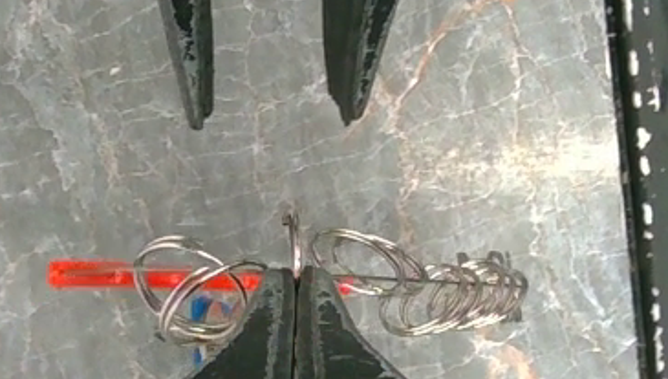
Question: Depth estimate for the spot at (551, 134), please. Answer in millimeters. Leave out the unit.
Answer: 348

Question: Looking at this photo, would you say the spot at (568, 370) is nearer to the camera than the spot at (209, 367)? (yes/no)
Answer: no

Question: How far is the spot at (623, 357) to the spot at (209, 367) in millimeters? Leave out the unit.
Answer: 274

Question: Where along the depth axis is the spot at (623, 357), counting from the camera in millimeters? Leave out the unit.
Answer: 330

